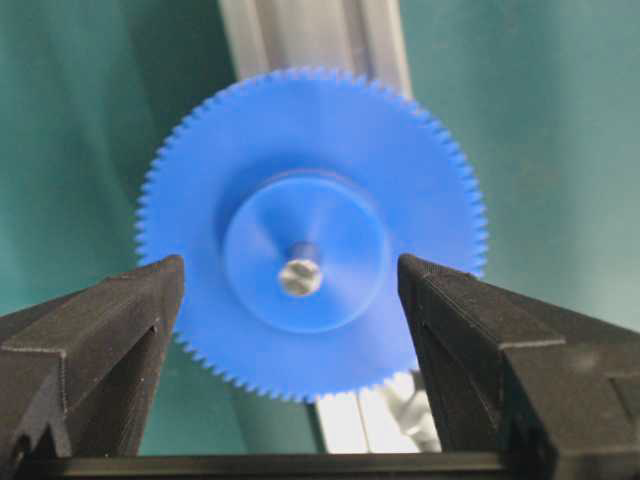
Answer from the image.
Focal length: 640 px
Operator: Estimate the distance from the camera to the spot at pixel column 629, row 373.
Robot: Approximately 9.0 centimeters
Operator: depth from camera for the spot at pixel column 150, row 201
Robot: Approximately 21.6 centimeters
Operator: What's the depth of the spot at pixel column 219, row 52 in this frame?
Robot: Approximately 25.3 centimeters
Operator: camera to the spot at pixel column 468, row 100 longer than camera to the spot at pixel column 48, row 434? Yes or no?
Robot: Yes
